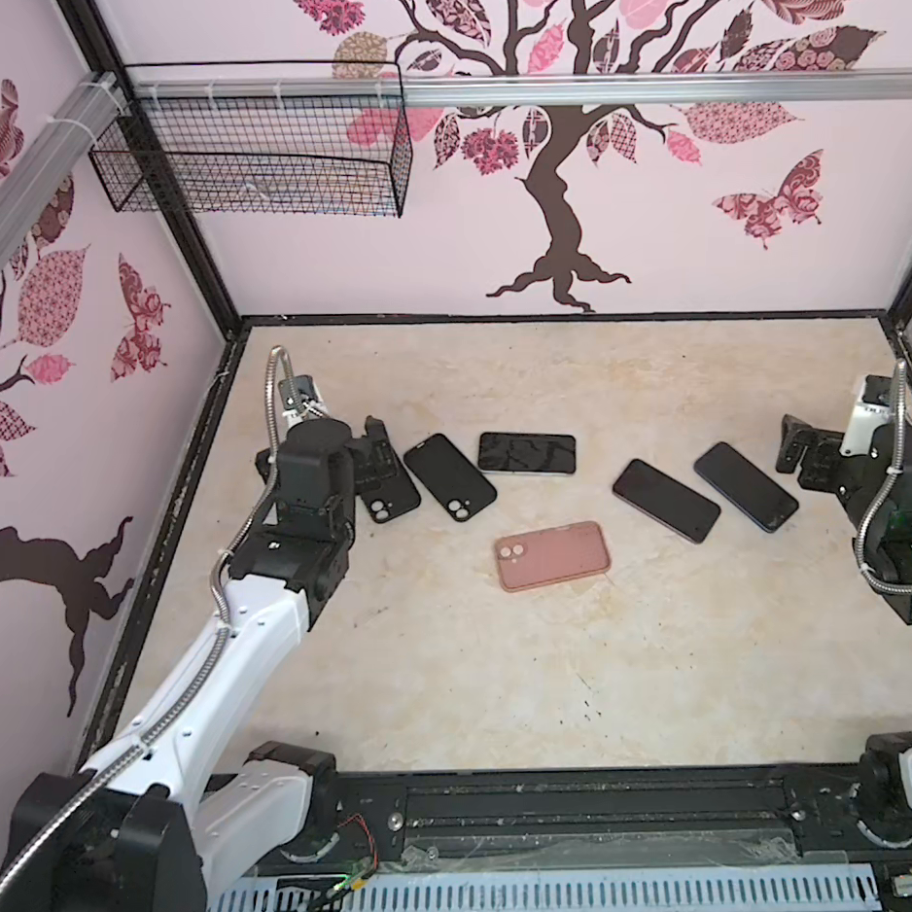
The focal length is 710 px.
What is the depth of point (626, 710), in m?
0.829
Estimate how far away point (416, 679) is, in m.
0.851
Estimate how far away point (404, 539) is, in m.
0.973
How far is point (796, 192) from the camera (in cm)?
112.0
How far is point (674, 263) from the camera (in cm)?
121.6
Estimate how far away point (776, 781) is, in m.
0.771
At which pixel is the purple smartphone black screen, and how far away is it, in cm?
(682, 508), 99.7 cm
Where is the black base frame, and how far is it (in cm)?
(648, 823), 76.1 cm
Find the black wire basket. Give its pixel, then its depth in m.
(157, 153), 0.975 m
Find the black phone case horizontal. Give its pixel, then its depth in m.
(563, 453), 1.060 m
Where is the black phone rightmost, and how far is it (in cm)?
(721, 466), 103.6 cm
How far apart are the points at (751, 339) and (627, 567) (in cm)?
48.5
